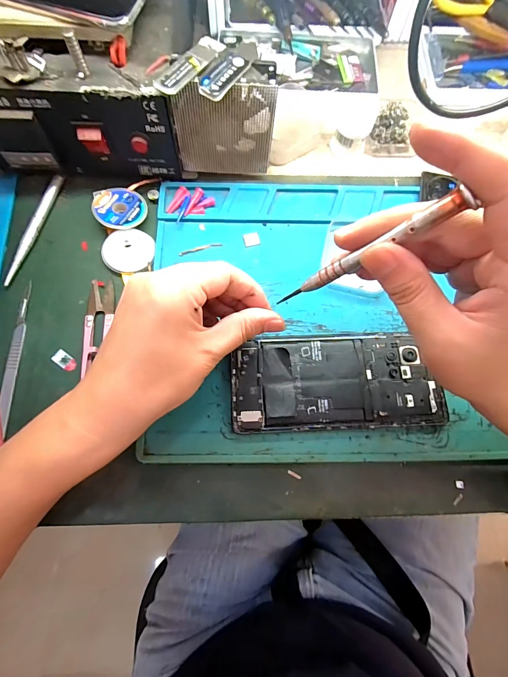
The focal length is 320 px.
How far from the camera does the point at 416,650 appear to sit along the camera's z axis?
348 millimetres

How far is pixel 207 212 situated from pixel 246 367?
151 millimetres

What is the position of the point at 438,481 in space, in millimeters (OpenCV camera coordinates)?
(136, 106, 240)

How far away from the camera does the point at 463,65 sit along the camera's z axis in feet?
1.208

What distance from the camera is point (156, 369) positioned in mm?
173

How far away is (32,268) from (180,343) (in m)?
0.192

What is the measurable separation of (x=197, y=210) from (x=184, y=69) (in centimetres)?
9.9

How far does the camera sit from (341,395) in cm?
24.8

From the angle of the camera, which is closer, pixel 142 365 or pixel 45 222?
pixel 142 365

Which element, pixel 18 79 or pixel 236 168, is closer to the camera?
pixel 18 79

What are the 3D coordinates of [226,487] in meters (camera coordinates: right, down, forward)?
(-0.020, 0.108, 0.235)

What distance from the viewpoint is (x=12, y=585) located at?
0.791 m

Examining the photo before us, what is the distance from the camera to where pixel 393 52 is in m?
0.375

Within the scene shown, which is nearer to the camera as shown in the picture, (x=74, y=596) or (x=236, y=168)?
(x=236, y=168)

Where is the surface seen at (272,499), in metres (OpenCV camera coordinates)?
(0.013, 0.116, 0.234)

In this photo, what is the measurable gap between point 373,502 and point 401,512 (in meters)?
0.020

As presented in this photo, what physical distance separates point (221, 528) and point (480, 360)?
366 mm

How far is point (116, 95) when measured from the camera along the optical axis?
0.229 m

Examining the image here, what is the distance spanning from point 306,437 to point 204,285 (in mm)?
139

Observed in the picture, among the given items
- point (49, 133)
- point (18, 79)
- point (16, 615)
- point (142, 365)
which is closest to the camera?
point (142, 365)

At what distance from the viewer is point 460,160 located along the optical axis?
12.4cm

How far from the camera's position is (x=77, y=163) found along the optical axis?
28.4 cm

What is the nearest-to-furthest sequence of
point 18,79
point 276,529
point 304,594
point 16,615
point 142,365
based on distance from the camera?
1. point 142,365
2. point 18,79
3. point 304,594
4. point 276,529
5. point 16,615
